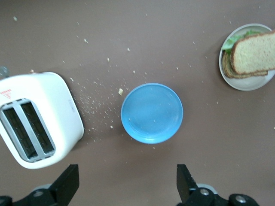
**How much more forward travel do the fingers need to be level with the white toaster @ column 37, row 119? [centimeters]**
~22.3 centimeters

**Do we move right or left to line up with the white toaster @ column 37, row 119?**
left

